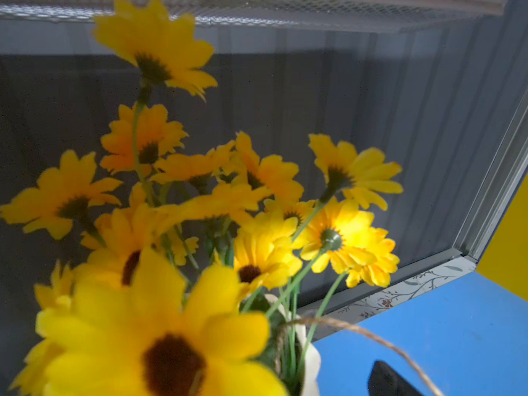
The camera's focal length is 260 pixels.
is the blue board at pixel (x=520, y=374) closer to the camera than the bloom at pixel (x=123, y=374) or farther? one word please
Farther

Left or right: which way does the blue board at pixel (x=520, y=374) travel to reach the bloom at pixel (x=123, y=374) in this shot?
Left

